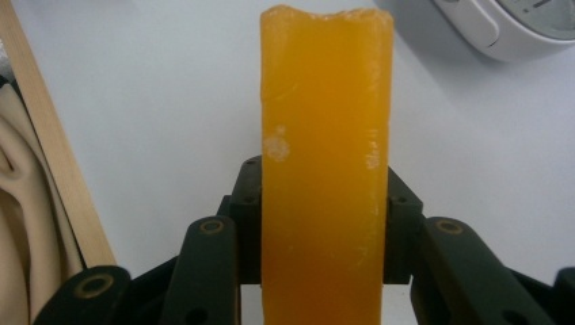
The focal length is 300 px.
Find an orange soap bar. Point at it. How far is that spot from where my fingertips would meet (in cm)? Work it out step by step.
Where the fingertips would meet: pixel (310, 179), depth ≈ 11.2 cm
Orange soap bar: pixel (326, 52), depth ≈ 6.6 cm
Ahead = object depth - fingertip depth = 6.6 - 11.2 = -4.6 cm
Right of the fingertips ≈ 0.0 cm
Down from the fingertips ≈ -3.1 cm
Total distance = √(ahead² + right² + down²) = √((-4.6)² + 0.0² + (-3.1)²) = 5.5 cm
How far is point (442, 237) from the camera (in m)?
0.068
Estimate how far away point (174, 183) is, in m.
0.201
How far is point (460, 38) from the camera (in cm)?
20.4
